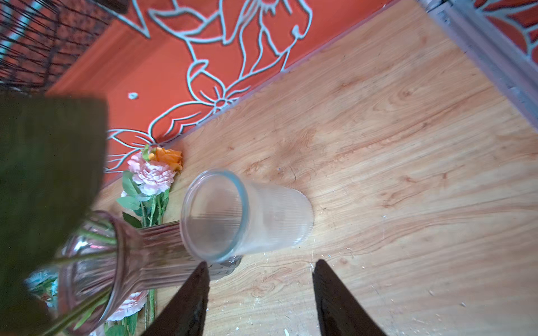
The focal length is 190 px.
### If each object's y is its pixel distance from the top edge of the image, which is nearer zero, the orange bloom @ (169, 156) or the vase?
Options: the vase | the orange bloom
the orange bloom

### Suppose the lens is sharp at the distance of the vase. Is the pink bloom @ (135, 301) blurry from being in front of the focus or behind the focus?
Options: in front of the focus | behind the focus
behind the focus

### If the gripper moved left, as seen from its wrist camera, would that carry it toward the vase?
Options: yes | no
yes

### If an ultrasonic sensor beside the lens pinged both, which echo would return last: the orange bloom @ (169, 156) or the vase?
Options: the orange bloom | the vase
the orange bloom

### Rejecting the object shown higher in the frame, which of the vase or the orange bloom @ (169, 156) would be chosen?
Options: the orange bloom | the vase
the vase

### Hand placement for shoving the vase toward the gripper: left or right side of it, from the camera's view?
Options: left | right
left

